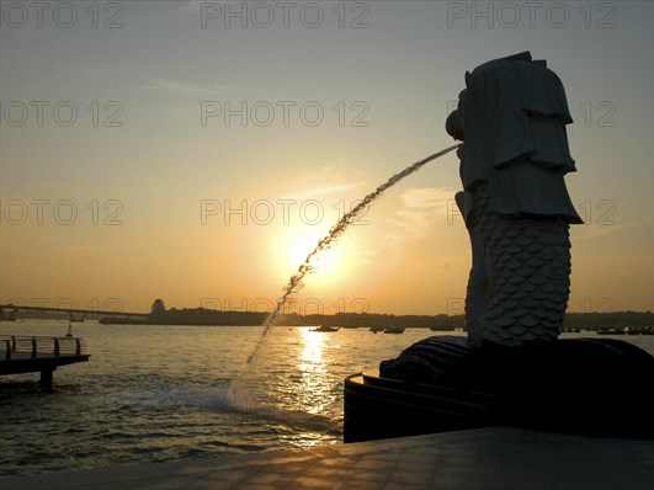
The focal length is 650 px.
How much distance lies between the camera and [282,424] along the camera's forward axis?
17865 mm

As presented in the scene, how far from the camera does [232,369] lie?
3958 cm

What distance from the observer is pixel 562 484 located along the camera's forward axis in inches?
240

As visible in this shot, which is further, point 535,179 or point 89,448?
point 89,448

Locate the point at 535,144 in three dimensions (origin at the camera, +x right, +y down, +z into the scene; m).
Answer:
(3.73, -1.80, 11.65)

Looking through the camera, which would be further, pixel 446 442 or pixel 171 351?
pixel 171 351

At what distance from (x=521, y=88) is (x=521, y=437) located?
21.0 ft

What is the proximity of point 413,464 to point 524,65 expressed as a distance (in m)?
8.15

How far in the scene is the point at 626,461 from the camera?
7.23 m

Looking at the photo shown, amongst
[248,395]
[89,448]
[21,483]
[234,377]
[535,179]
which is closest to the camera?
[21,483]

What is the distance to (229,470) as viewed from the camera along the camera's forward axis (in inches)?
256

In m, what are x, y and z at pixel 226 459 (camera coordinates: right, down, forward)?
(-1.10, 2.33, 7.03)

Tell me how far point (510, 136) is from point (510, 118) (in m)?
0.34

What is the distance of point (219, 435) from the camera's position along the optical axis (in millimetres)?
16227

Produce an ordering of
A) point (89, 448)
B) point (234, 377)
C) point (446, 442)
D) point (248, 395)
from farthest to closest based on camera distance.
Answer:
point (234, 377) → point (248, 395) → point (89, 448) → point (446, 442)

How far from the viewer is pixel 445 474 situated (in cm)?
644

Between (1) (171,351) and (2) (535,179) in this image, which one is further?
(1) (171,351)

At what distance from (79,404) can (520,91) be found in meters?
18.7

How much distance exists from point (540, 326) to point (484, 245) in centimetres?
192

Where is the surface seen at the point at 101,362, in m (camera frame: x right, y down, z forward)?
(-16.11, 8.41, 46.21)

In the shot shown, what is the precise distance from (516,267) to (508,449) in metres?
4.29

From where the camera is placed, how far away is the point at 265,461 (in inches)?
271

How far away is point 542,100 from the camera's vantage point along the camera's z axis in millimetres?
11862
